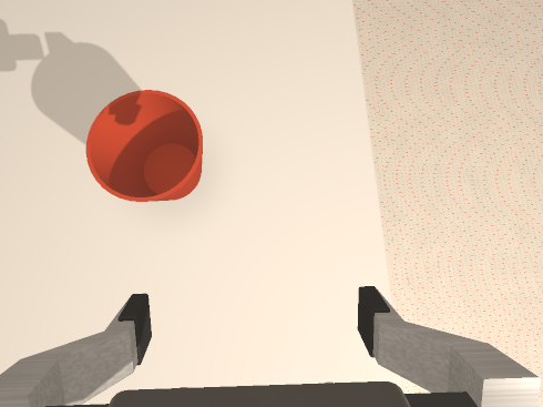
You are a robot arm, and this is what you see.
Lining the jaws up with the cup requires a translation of 10 cm left and 3 cm up.
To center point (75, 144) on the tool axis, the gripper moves 18 cm left and 3 cm up.
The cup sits 34 cm from the camera.
